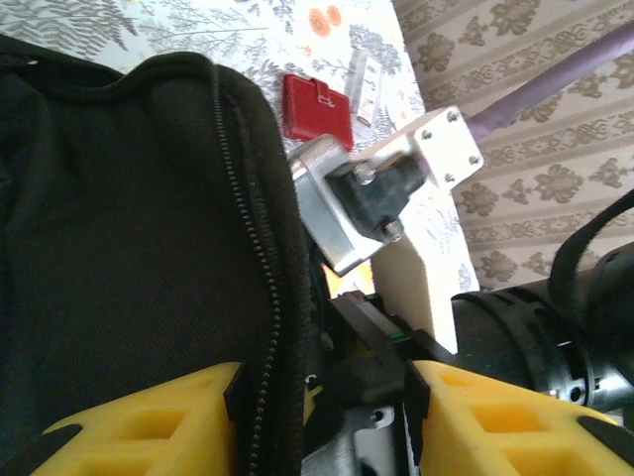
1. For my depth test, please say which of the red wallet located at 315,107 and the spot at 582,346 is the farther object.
the red wallet located at 315,107
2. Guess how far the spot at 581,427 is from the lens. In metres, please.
0.061 m
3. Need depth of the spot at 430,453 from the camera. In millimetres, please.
75 mm
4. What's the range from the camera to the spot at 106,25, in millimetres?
320 mm
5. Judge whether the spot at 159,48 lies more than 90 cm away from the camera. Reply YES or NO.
NO
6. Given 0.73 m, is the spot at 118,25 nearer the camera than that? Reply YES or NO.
YES
